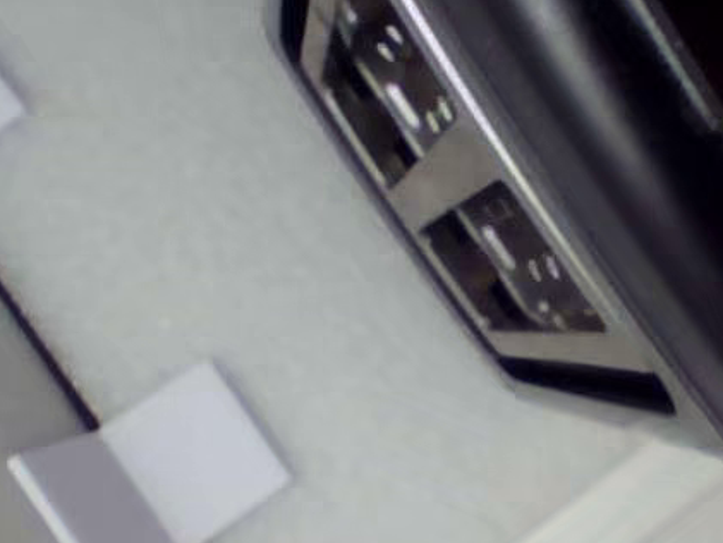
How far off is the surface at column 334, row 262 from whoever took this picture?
approximately 57.4 centimeters
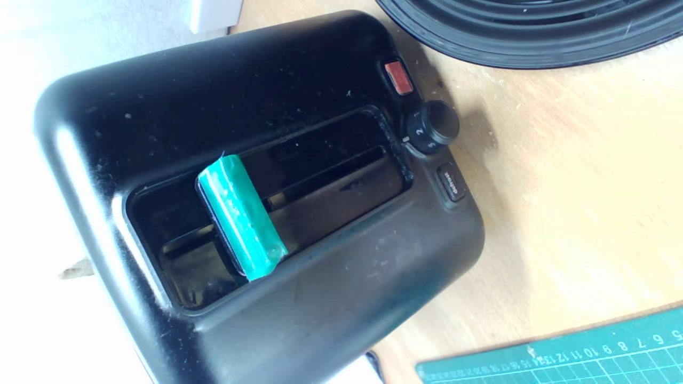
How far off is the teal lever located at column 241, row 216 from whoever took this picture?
approximately 17.4 centimeters
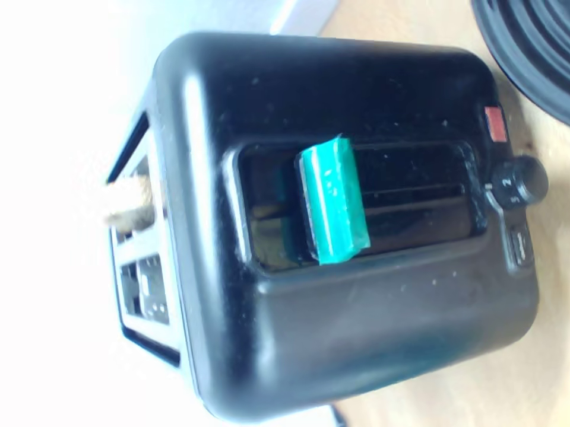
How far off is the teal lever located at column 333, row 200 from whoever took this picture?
approximately 19.9 centimeters
